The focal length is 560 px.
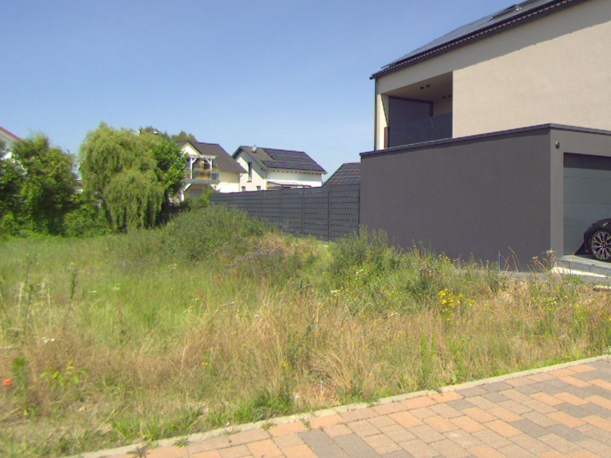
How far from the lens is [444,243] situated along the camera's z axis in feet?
48.1

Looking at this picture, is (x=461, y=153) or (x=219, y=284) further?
(x=219, y=284)

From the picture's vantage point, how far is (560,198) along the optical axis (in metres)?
12.0

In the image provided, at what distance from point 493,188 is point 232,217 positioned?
53.2ft

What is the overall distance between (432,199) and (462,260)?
10.2 feet

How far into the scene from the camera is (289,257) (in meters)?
18.3

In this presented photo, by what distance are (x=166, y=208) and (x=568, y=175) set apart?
3269 centimetres

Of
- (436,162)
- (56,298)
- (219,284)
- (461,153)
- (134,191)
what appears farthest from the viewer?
(134,191)

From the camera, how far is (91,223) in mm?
38083

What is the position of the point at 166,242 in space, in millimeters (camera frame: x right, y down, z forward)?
(-6000, 551, 25848)

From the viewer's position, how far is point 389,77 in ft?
70.7

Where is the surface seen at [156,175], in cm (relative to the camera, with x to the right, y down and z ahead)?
(-955, -341, 3814)

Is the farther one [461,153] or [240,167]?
[240,167]

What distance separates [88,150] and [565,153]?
101 feet

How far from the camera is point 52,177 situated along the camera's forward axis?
1447 inches

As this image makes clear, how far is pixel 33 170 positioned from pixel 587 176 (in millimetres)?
30976

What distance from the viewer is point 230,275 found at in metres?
17.9

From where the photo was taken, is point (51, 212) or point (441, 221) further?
point (51, 212)

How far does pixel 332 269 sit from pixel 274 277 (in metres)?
3.32

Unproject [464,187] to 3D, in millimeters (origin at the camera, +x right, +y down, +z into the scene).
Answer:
(4074, -996, 13882)

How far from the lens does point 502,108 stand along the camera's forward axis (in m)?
15.9

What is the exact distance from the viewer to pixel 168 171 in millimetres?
38251

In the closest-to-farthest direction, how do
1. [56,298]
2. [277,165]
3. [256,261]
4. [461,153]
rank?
[461,153], [56,298], [256,261], [277,165]
